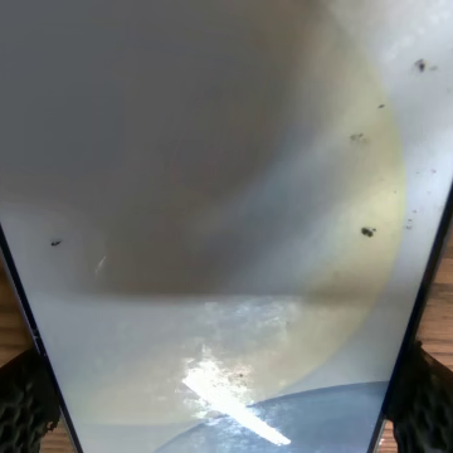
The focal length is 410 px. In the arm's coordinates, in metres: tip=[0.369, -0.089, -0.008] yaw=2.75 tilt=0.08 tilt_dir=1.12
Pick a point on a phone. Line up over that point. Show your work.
Phone: pixel (220, 145)
Where the gripper would land: (202, 372)
Gap right in the image ≈ 0.003 m
Gap up in the image ≈ 0.056 m
Image right, in the arm's axes = (cos(yaw), sin(yaw)) = (cos(2.75), sin(2.75)) = (-0.924, 0.382)
Image up, in the arm's axes = (-sin(yaw), cos(yaw)) = (-0.382, -0.924)
Move = gap right * image right + gap up * image up = 0.003 * (-0.924, 0.382) + 0.056 * (-0.382, -0.924) = (-0.024, -0.051) m
Target = tip + move = (0.369, -0.089) + (-0.024, -0.051) = (0.345, -0.140) m
Length of the move = sqrt((-0.024)^2 + (-0.051)^2) = 0.056 m
Already lined up (within 0.02 m)? 0.056 >= 0.02, so no
